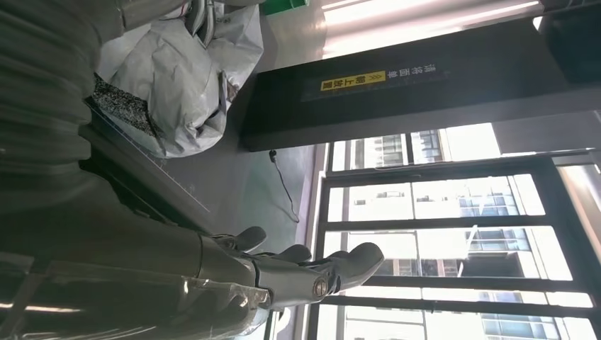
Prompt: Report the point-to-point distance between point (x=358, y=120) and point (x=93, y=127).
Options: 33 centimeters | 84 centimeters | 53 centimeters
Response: 33 centimeters

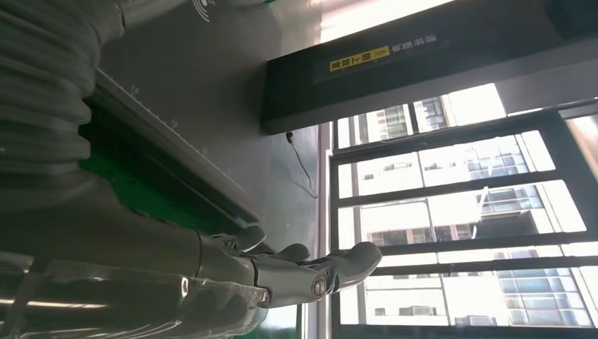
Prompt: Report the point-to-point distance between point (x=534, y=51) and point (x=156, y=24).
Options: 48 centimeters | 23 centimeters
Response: 48 centimeters

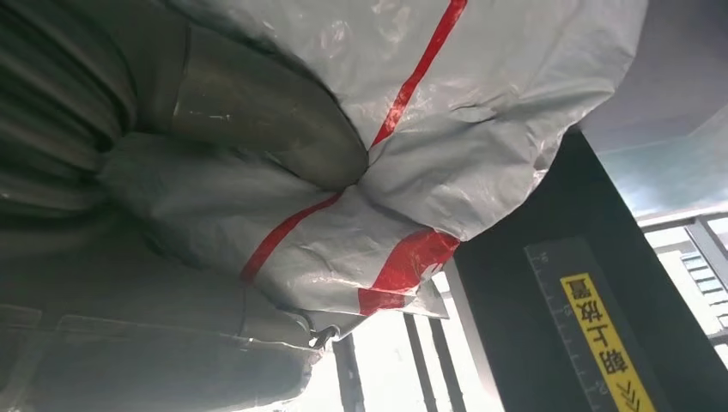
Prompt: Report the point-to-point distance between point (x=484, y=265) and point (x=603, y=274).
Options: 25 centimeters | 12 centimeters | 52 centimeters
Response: 12 centimeters

